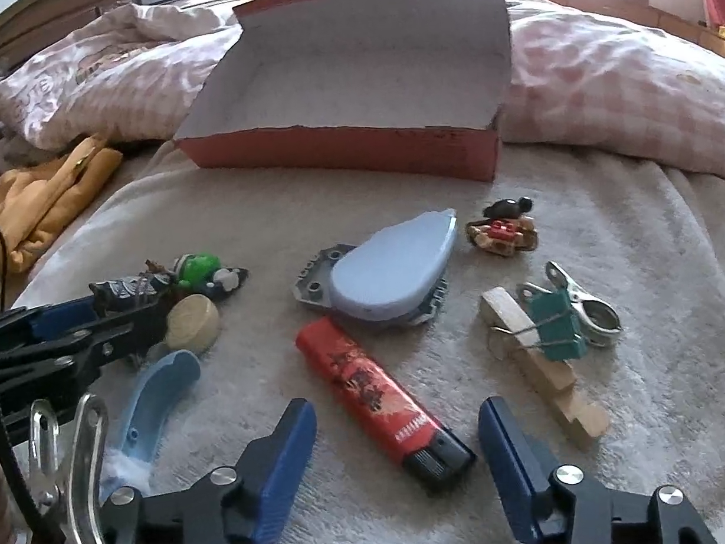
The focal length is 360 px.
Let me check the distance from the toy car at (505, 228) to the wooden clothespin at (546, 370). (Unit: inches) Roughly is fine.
They're about 3 in apart.
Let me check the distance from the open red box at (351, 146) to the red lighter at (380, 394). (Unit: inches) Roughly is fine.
They're about 7 in apart.
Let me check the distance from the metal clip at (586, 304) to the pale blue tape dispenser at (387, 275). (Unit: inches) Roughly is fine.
They're about 3 in apart.
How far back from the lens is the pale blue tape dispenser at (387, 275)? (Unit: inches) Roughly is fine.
6 in, roughly.
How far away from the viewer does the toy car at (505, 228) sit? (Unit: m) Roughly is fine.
That's 0.18 m.
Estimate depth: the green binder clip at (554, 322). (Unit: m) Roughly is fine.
About 0.12 m.
